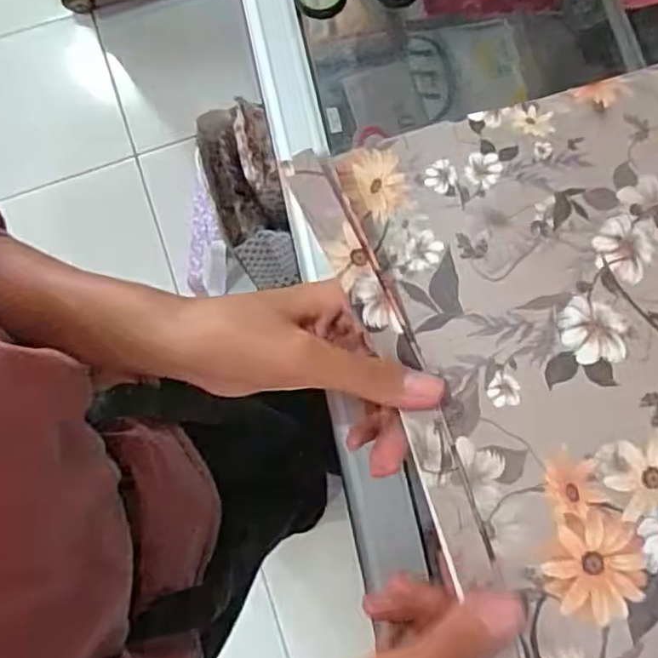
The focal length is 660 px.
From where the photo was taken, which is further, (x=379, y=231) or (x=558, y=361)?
(x=379, y=231)

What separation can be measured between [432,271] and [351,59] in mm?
329

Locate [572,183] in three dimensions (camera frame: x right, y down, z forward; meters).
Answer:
(0.102, -0.061, 0.262)

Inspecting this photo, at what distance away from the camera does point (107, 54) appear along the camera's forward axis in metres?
1.515

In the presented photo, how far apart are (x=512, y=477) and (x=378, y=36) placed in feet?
1.332

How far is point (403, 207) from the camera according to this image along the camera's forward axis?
27.7 cm

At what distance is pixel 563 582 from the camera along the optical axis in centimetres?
24.5

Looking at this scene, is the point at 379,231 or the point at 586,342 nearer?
the point at 586,342

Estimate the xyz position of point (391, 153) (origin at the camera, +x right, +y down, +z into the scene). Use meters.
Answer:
(0.028, -0.077, 0.278)

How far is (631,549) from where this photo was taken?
23.9cm

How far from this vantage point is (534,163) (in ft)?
0.866

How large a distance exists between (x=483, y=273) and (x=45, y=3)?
1.517 meters

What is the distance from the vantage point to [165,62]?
1542 mm

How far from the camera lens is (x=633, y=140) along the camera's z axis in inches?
10.37

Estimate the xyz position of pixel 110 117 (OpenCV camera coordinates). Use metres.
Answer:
(-0.526, -0.526, 1.619)

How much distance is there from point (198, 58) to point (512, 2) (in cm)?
110.1

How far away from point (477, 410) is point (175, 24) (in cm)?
145.7

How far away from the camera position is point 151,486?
0.462 metres

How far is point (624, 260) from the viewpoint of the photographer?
0.255 meters

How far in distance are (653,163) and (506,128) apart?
0.207ft
